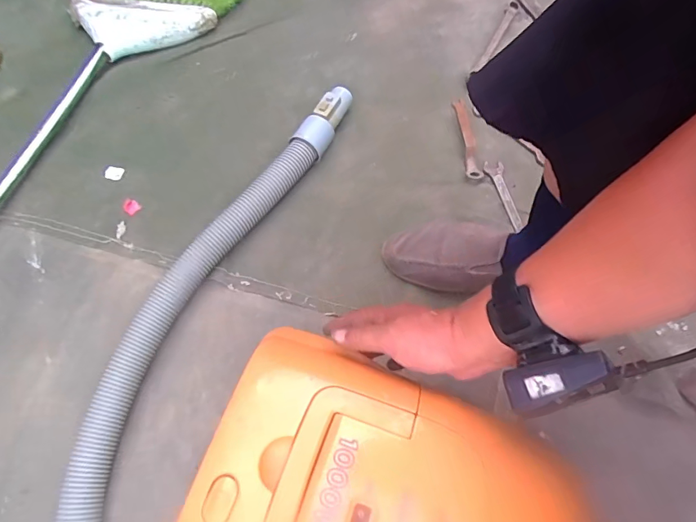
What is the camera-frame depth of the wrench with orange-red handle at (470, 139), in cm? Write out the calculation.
Edge pixels: (457, 100), (476, 180)
Real size parallel to the image plane ≈ 12.6 cm
Size in pixels = √((476 - 457)² + (180 - 100)²) = 82 px
Focal length ≈ 450 px
Depth = focal length × real size / size in pixels = 450 × 12.6 / 82 = 69.1 cm
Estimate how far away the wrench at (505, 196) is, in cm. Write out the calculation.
Edge pixels: (486, 162), (521, 229)
Real size parallel to the image plane ≈ 10.8 cm
Size in pixels = √((521 - 486)² + (229 - 162)²) = 76 px
Depth = focal length × real size / size in pixels = 450 × 10.8 / 76 = 63.9 cm
